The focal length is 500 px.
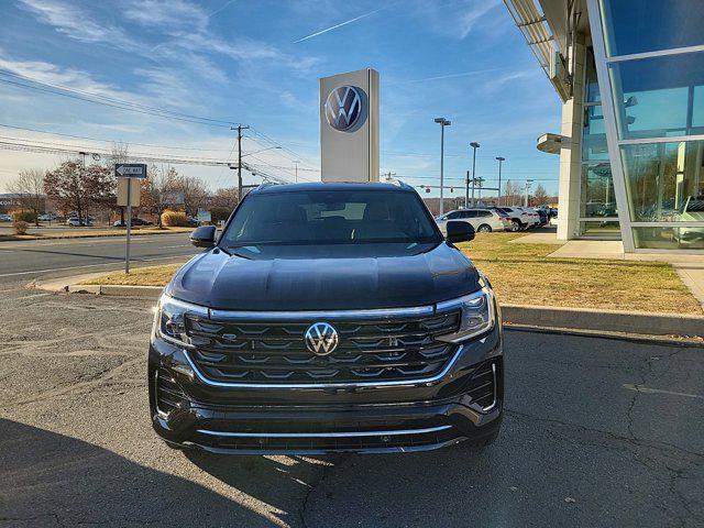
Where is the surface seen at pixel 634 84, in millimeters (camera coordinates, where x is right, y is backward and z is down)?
(7799, -13867, -4972)

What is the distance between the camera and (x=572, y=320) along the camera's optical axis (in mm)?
6367

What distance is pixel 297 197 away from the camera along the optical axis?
420cm

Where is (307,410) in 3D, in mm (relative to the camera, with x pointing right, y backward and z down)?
(-206, -2316, 678)

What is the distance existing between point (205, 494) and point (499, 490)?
1.57 metres

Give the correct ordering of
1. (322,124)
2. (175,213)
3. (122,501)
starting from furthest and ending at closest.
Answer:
(175,213) → (322,124) → (122,501)

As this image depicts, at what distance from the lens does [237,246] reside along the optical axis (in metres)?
3.54

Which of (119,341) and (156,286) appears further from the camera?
(156,286)

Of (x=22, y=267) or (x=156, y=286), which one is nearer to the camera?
(x=156, y=286)

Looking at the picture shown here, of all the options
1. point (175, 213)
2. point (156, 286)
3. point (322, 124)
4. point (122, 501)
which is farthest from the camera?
point (175, 213)

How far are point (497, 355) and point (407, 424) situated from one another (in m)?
0.60

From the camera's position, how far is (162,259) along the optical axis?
17031 millimetres

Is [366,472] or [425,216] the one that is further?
[425,216]

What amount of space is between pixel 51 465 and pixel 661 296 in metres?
7.69

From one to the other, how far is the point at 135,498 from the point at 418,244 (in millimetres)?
2272

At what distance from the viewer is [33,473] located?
113 inches

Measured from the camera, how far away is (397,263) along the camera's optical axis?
2.85 meters

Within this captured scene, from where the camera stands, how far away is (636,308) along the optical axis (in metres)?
6.52

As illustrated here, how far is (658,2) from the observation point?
41.4ft

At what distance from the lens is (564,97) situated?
2184 cm

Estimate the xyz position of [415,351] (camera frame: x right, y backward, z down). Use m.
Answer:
(0.30, -2.39, 0.42)

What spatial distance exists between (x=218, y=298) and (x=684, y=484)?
269 cm

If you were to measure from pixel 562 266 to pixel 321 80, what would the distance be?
765 centimetres
